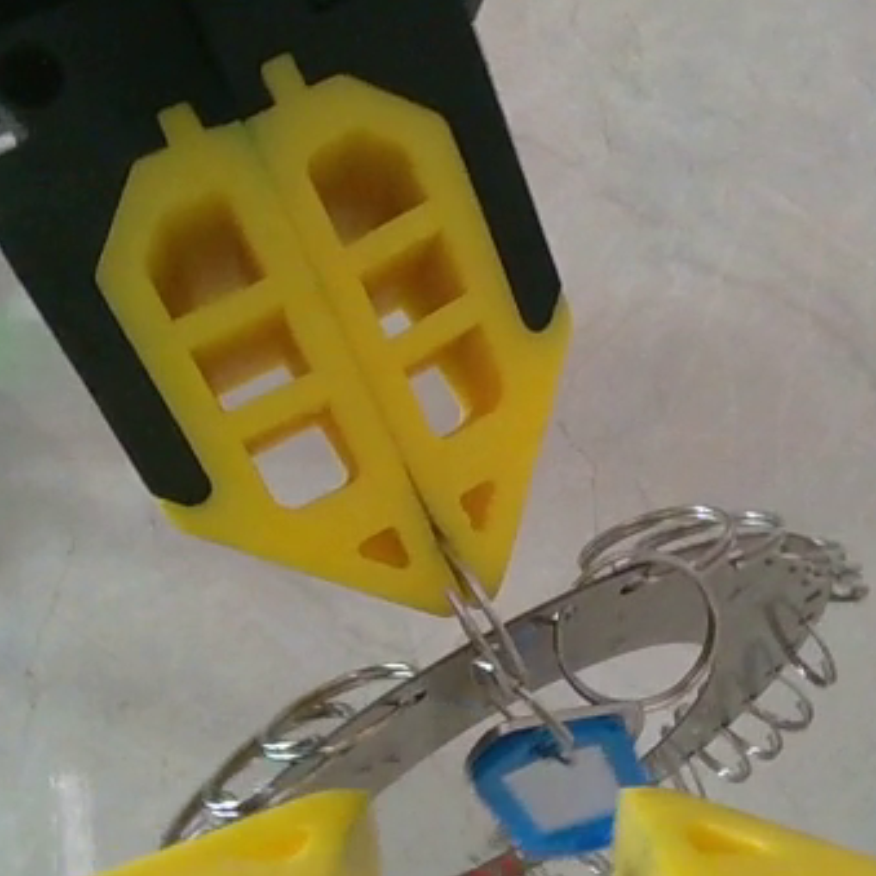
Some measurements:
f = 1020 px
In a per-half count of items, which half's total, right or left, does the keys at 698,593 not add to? left
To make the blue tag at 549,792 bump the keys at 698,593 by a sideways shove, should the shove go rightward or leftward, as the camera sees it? rightward
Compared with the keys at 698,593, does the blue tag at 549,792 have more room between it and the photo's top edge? yes
